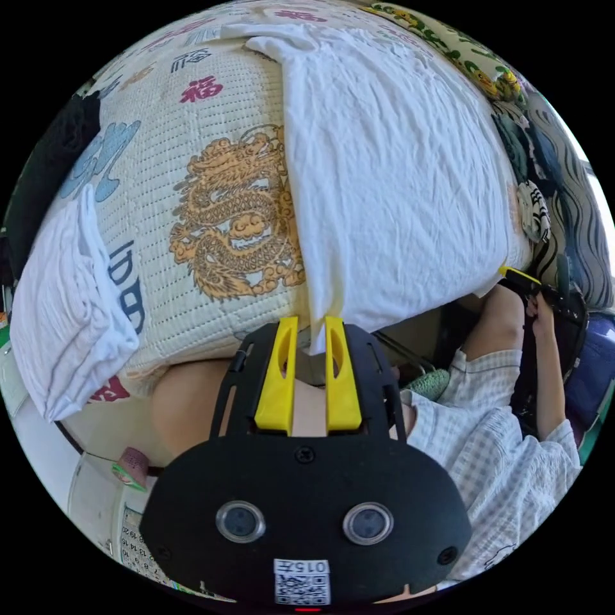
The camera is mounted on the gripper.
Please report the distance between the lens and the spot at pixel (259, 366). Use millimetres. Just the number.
83
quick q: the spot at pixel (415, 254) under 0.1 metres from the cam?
no
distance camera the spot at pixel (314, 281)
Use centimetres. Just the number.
14.6
